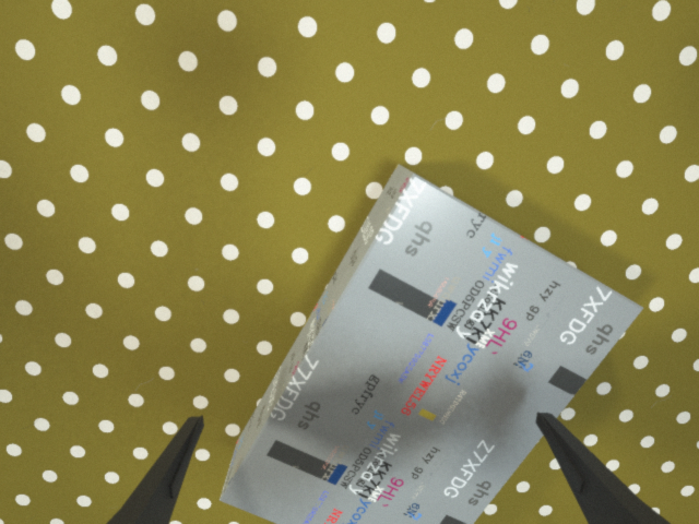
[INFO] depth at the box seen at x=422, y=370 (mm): 152
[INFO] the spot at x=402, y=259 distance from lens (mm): 140
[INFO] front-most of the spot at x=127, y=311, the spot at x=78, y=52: spot at x=78, y=52
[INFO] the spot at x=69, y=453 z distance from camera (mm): 196
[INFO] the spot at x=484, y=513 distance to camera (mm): 214
